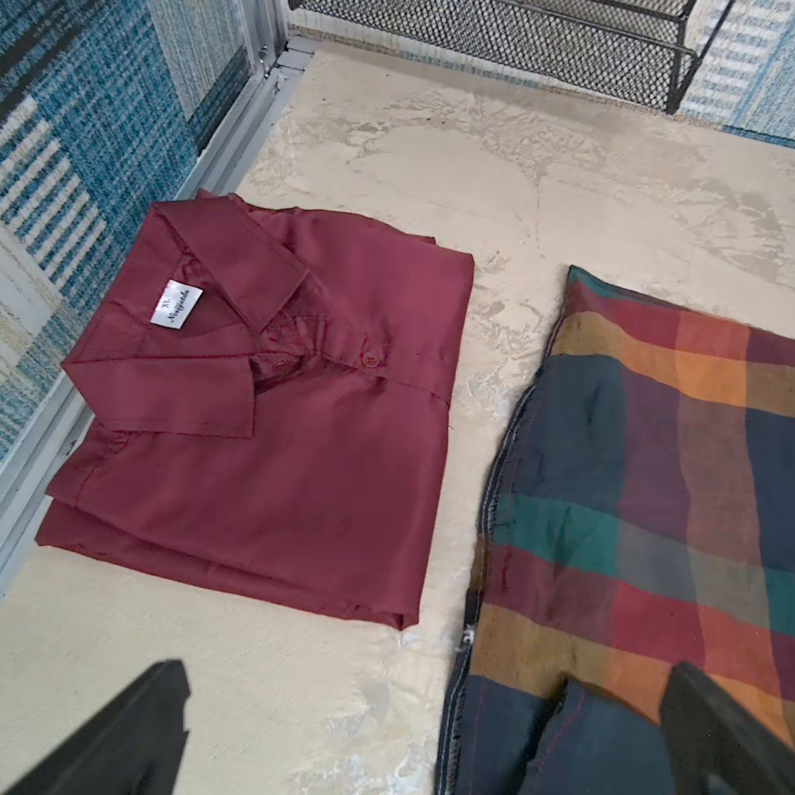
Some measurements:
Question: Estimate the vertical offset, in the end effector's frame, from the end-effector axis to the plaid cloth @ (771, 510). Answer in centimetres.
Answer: down 11.7 cm

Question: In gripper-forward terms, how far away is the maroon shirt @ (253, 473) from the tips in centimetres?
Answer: approximately 19.0 cm

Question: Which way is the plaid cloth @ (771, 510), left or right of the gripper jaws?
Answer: right

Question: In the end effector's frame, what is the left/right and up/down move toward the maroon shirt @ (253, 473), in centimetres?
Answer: left 9.9 cm, then down 7.9 cm

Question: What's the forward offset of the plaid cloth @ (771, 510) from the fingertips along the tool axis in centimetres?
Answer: approximately 20.2 cm

